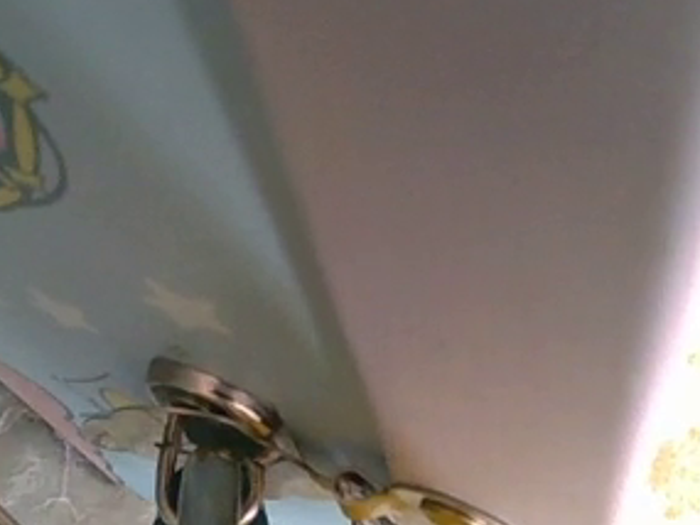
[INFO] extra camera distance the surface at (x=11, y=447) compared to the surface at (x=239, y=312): 62 mm
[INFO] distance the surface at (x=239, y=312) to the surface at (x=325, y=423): 15 mm
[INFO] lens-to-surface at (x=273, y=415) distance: 80 mm
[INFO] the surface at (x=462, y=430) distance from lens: 70 mm
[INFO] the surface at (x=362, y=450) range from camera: 79 mm
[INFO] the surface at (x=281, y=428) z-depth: 81 mm
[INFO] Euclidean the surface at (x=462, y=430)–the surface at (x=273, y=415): 18 mm
